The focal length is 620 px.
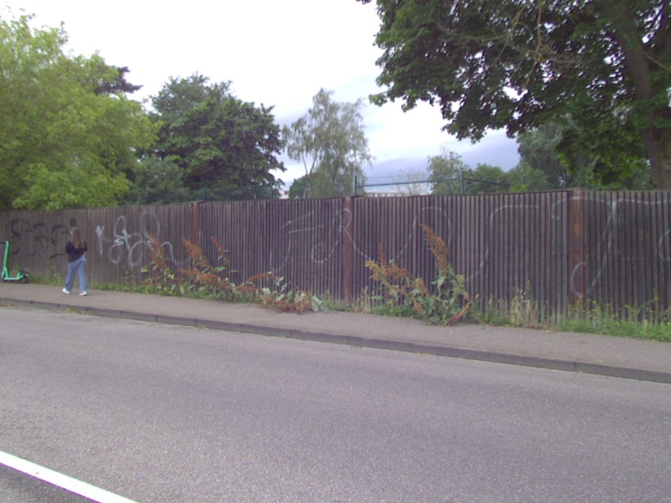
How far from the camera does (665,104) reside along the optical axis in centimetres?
1529

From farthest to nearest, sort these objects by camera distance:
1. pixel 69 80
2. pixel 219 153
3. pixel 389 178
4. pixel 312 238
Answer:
pixel 219 153, pixel 69 80, pixel 389 178, pixel 312 238

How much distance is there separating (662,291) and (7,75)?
17126 millimetres

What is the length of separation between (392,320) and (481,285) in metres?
1.55

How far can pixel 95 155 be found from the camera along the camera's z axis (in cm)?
2142

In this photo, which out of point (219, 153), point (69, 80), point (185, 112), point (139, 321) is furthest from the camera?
point (185, 112)

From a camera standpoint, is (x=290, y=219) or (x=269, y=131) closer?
(x=290, y=219)

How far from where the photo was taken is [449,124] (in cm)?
1966

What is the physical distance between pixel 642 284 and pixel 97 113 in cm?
1667

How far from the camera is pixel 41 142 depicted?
17.1m

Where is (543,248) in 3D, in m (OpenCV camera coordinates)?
(3.20, -0.06, 9.86)

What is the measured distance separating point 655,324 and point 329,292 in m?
5.34

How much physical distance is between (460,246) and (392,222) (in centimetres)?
133

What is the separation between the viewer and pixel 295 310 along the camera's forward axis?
11.4m

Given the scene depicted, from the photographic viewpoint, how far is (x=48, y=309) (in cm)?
1262

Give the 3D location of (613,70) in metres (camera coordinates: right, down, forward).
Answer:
(7.36, -4.69, 16.78)

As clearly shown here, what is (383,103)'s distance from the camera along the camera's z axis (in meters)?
17.0

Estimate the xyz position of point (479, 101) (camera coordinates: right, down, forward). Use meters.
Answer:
(4.05, -4.13, 17.65)

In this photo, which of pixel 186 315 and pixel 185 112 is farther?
pixel 185 112

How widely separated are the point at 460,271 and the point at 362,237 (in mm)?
1920

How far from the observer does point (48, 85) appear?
19554 mm

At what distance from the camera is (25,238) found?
17503 mm
